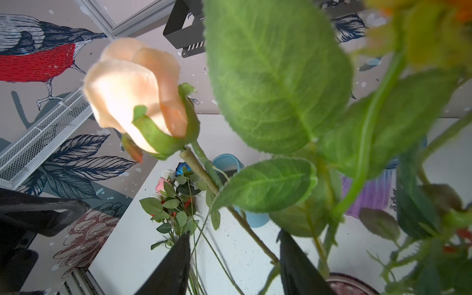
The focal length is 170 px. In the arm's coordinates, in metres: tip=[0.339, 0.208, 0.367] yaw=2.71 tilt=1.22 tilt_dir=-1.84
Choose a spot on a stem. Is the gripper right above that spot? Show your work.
Stem: pixel (227, 273)
Going straight down, the gripper lands at: (303, 282)
Gap right in the picture ≈ -0.173 m
Gap up in the picture ≈ 0.020 m
Picture right, in the arm's axes = (cos(yaw), sin(yaw)) = (cos(2.71), sin(2.71)) = (-0.908, 0.418)
Picture up, in the arm's axes = (-sin(yaw), cos(yaw)) = (-0.418, -0.908)
Move = gap right × picture right + gap up × picture up = -0.173 × (-0.908, 0.418) + 0.020 × (-0.418, -0.908) = (0.149, -0.090) m
New position = tip + move = (0.339, 0.208) + (0.149, -0.090) = (0.488, 0.118) m
Distance to move = √(0.149² + (-0.090)²) = 0.174 m
Lined up (within 0.02 m)? 0.174 ≥ 0.02, so no
